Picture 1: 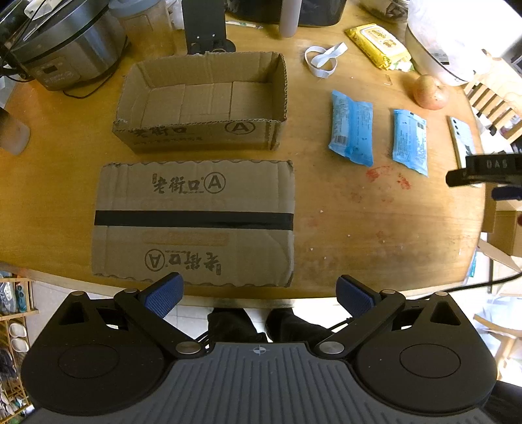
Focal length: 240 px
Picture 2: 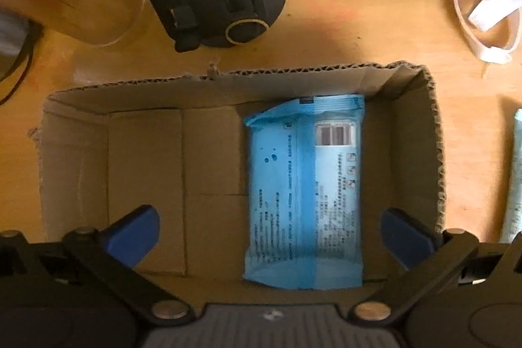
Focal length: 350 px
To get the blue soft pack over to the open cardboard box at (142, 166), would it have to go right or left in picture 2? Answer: left
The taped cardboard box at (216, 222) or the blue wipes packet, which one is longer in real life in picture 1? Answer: the taped cardboard box
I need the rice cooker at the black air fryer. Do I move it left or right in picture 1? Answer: right
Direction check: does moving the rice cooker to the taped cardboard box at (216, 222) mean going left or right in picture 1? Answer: right
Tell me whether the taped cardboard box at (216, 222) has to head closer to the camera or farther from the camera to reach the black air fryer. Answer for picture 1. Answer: farther
